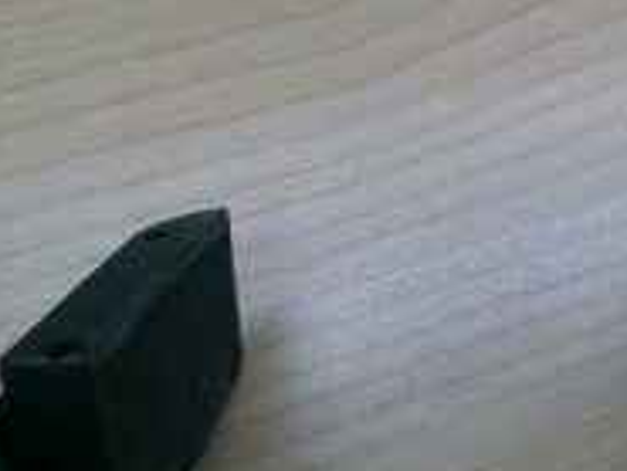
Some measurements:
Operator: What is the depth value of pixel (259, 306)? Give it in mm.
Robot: 112 mm from the camera.
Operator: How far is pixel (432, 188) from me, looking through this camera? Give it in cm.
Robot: I'd estimate 11.8 cm.
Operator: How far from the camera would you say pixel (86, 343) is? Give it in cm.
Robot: Looks like 6.4 cm.
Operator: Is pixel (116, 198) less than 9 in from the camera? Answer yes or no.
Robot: yes
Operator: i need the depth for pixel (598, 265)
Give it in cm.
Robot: Pixel (598, 265) sits about 10.8 cm away.
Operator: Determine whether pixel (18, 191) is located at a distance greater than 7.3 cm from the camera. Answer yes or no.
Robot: yes
